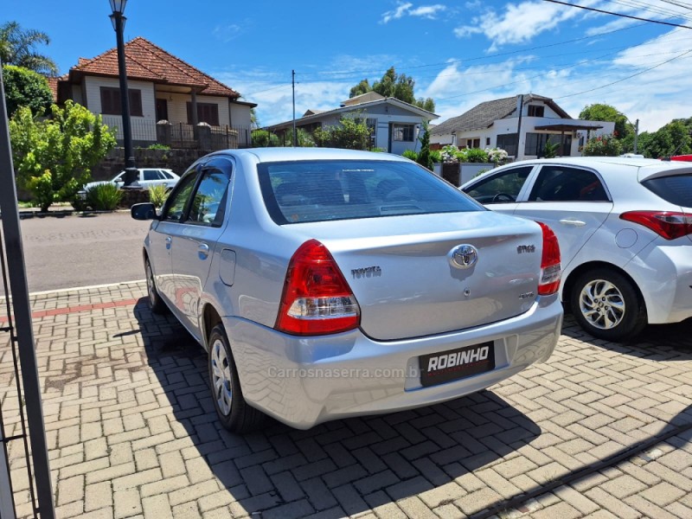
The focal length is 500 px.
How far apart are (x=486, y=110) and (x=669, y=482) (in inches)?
2091

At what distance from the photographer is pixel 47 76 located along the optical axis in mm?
34156

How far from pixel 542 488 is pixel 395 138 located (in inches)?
1487

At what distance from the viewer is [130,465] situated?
2.80 m

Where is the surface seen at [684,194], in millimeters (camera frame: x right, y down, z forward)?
(2933, -566, 4320)

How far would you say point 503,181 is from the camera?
232 inches

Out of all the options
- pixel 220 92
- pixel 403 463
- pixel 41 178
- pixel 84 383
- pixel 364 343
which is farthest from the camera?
pixel 220 92

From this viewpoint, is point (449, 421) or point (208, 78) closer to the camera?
point (449, 421)

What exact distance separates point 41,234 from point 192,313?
378 inches

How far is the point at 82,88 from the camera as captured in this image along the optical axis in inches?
1056

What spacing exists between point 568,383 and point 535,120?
4601 cm

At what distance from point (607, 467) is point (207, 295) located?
99.7 inches

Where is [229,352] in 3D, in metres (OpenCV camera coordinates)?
(-0.67, 0.54, 2.88)

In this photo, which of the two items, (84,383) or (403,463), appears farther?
(84,383)

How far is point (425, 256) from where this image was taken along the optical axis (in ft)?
8.16

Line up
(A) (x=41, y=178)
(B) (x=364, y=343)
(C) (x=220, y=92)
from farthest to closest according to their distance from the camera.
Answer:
1. (C) (x=220, y=92)
2. (A) (x=41, y=178)
3. (B) (x=364, y=343)

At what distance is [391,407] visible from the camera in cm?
249

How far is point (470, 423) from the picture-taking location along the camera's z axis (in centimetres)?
325

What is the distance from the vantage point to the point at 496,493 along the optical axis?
8.35 ft

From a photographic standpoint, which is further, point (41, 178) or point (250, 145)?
point (250, 145)

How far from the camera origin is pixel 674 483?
2.62 metres

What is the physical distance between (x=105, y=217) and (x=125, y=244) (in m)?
5.33

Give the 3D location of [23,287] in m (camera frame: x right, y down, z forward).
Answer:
(-1.12, 0.10, 1.74)
